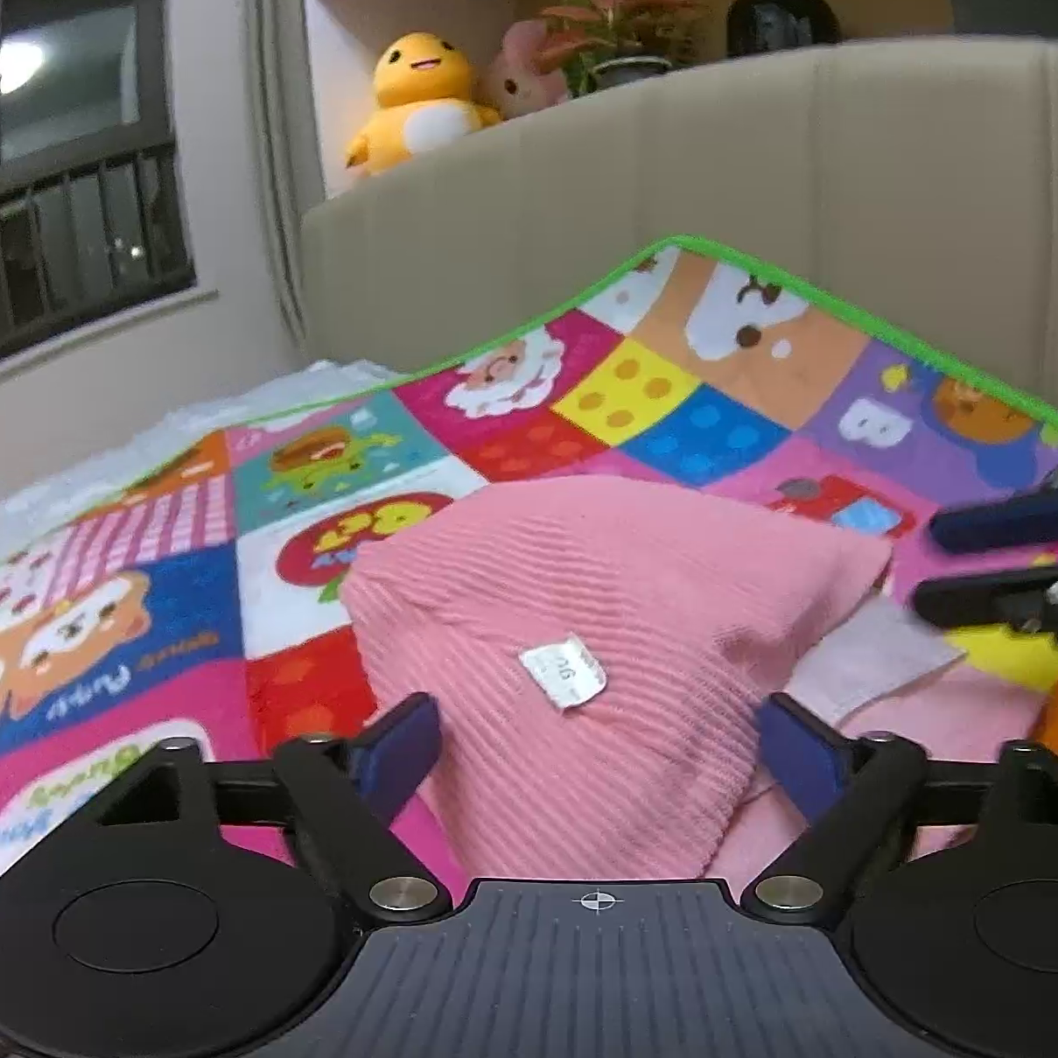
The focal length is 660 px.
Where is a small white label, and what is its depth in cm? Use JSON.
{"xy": [562, 671], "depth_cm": 15.8}
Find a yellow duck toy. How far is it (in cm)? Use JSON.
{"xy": [410, 98], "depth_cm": 104.0}
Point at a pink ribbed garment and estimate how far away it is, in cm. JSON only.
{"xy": [593, 614], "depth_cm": 17.0}
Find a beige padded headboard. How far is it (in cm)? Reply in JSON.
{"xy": [856, 185], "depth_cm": 42.7}
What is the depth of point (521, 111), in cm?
116.0
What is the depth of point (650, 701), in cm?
15.0
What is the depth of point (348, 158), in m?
1.13
